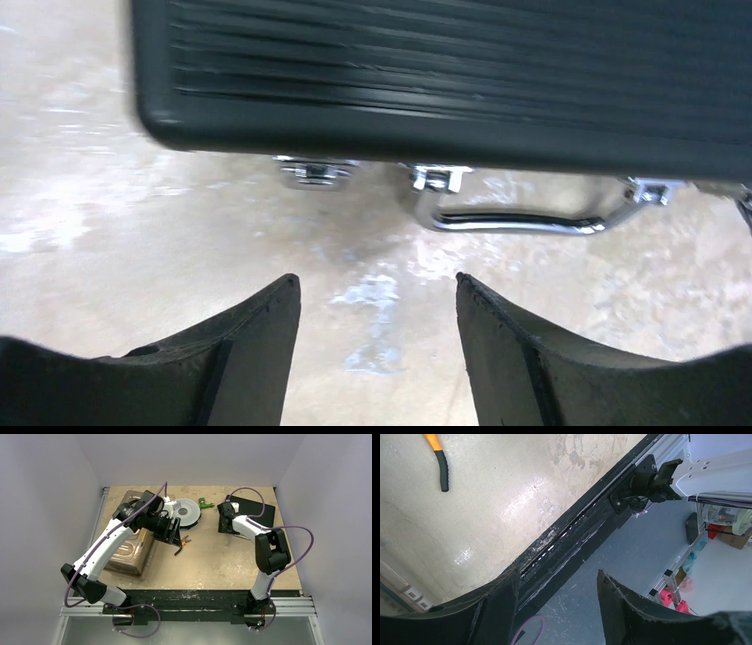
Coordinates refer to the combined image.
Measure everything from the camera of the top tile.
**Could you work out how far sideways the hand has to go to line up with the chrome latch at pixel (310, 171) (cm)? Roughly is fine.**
2 cm to the left.

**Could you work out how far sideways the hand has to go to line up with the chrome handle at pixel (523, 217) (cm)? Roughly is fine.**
7 cm to the right.

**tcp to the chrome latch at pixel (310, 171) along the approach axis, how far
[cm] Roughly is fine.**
About 2 cm.

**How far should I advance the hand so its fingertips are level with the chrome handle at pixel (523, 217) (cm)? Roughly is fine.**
About 5 cm.

